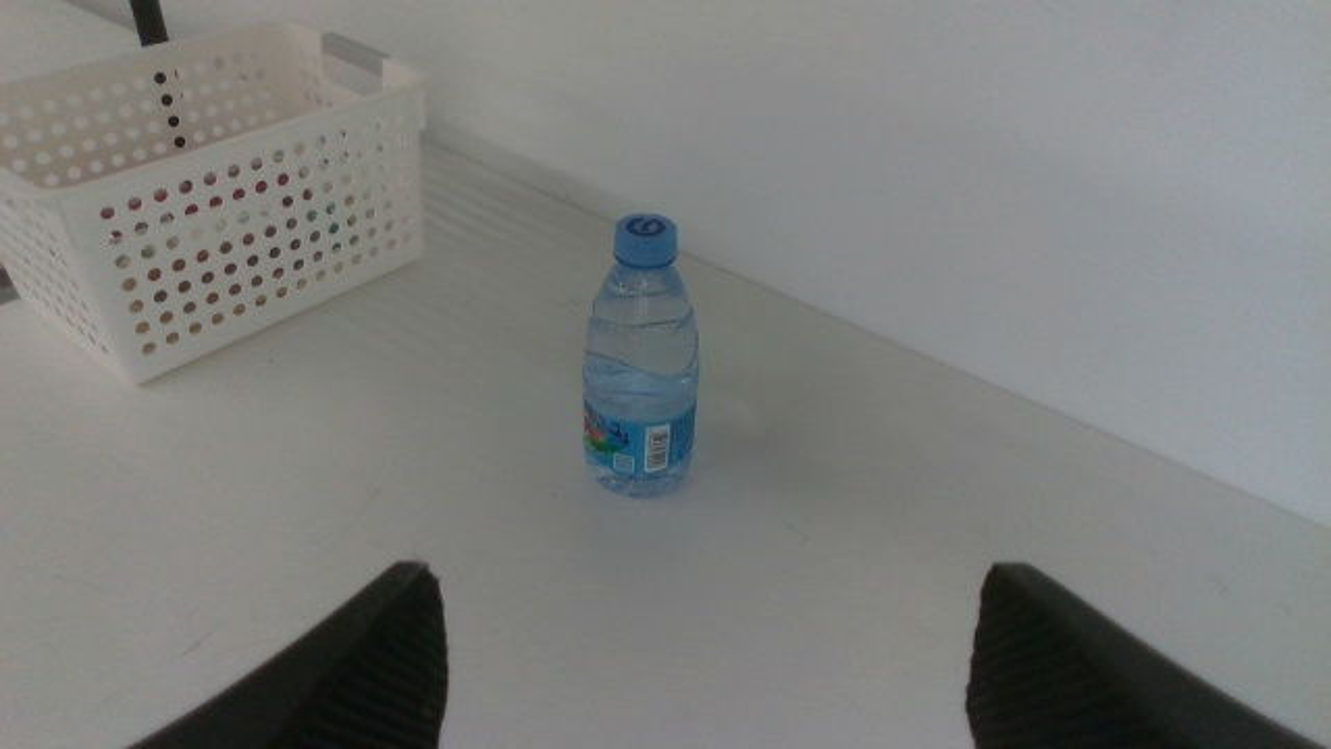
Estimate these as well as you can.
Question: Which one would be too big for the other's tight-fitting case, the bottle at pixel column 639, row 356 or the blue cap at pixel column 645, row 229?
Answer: the bottle

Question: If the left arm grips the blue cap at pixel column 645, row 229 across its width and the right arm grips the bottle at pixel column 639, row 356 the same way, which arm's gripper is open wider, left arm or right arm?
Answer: right arm

